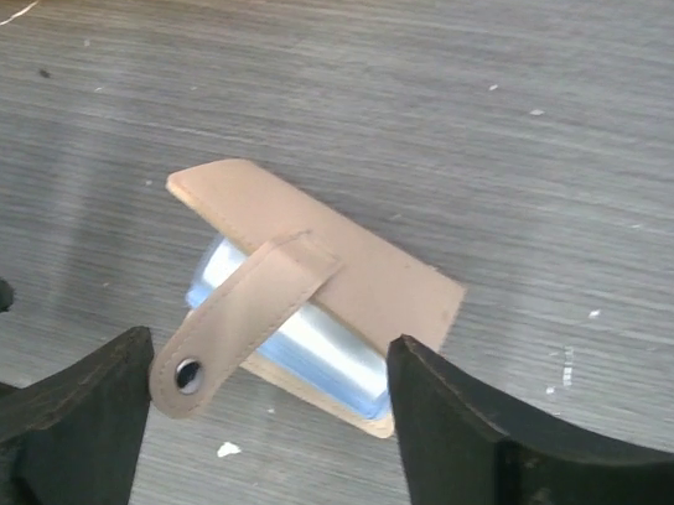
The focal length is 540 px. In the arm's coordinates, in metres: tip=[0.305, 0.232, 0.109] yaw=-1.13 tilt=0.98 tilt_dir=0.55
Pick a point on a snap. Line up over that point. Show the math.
Snap: at (188, 376)
Spot straight below the gripper: (297, 342)
Gap right in the picture: about -0.018 m
Gap up in the picture: about -0.008 m
Picture right, in the arm's axes = (cos(yaw), sin(yaw)) = (cos(-1.13), sin(-1.13)) = (0.427, -0.904)
Picture up, in the arm's axes = (-sin(yaw), cos(yaw)) = (0.904, 0.427)
Move = gap right * picture right + gap up * picture up = -0.018 * (0.427, -0.904) + (-0.008) * (0.904, 0.427) = (-0.015, 0.013) m
Goal = tip + move = (0.305, 0.232) + (-0.015, 0.013) = (0.290, 0.245) m
Length of the move = sqrt((-0.015)^2 + 0.013^2) = 0.01985 m
Lined up already (within 0.02 m)? 0.01985 < 0.02, so yes
